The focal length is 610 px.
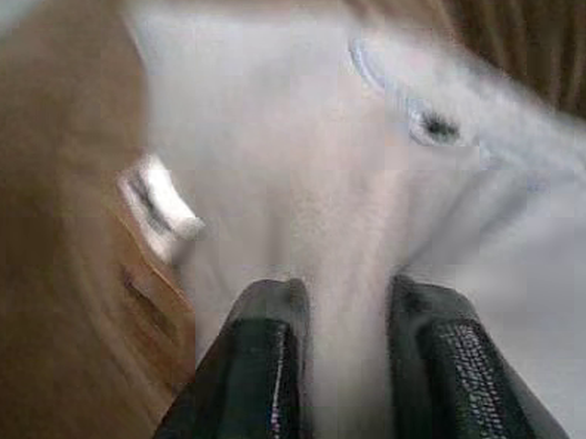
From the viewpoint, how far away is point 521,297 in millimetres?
115

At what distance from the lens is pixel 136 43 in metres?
0.346

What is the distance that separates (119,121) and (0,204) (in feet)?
0.235

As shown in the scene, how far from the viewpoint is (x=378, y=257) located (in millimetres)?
109

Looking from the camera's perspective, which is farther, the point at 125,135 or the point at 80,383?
the point at 125,135

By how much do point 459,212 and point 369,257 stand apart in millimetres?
26

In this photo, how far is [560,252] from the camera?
0.401 ft

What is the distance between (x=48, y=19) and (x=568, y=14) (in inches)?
17.70

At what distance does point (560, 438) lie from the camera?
0.062 metres

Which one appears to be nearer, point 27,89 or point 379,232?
point 379,232

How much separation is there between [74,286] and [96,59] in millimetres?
148

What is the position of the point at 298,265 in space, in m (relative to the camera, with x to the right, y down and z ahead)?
(0.001, 0.009, 0.110)

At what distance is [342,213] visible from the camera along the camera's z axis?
4.66 inches

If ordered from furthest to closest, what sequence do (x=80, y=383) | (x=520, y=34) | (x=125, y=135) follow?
(x=520, y=34) > (x=125, y=135) > (x=80, y=383)

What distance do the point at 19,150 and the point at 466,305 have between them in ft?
0.859

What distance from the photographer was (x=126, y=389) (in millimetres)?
221

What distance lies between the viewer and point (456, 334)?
73mm

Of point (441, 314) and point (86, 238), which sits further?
point (86, 238)

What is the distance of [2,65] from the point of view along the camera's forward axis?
33.9 cm

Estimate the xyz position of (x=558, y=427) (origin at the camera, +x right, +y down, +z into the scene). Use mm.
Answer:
(29, 22, 64)

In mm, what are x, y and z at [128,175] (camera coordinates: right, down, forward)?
(-78, -21, 286)

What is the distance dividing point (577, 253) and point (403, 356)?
0.065 metres

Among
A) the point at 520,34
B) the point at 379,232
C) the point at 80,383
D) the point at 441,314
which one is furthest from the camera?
the point at 520,34
